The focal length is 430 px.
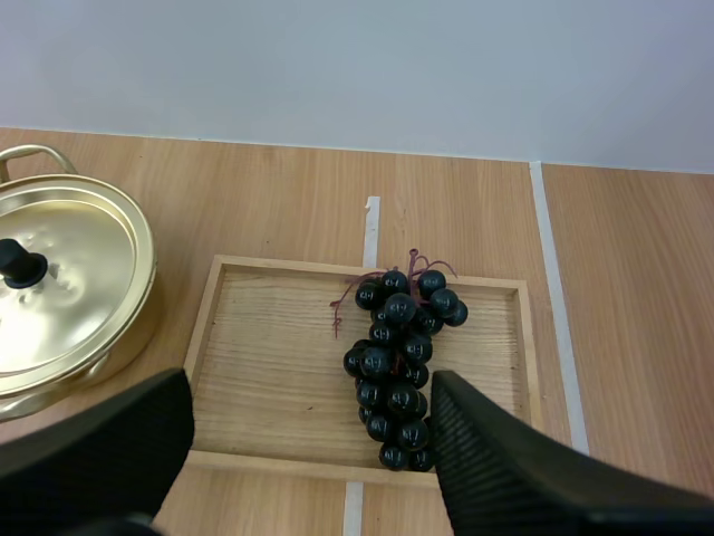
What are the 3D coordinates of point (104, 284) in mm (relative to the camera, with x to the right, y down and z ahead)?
(-176, 8, 293)

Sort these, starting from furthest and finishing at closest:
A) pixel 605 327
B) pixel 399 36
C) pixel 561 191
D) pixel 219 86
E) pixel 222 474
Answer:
pixel 561 191 → pixel 219 86 → pixel 605 327 → pixel 399 36 → pixel 222 474

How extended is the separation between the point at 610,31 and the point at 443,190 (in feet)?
0.589

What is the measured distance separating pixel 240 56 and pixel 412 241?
217 millimetres

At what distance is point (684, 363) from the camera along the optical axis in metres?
0.346

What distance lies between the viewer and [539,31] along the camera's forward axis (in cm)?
32.5

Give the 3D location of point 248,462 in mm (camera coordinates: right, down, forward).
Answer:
(-76, 127, 286)

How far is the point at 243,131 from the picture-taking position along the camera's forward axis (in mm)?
437

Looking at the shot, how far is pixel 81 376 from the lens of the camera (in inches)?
10.75

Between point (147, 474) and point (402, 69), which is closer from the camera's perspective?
point (147, 474)

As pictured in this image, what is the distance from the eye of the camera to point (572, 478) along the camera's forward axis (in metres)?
0.061

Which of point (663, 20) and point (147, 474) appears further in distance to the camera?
point (663, 20)

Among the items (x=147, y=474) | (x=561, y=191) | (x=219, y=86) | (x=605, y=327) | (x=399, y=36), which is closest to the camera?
(x=147, y=474)

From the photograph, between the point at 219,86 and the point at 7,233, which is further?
the point at 219,86

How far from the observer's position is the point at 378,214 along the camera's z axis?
410mm

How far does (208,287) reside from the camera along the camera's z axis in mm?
346

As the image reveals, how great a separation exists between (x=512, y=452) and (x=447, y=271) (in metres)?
0.318

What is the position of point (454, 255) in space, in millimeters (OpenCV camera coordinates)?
(83, -15, 391)

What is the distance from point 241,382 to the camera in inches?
12.83

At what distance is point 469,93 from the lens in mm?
379

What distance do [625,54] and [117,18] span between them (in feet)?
1.316

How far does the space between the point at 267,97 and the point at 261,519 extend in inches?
13.64

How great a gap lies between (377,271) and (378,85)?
6.51 inches
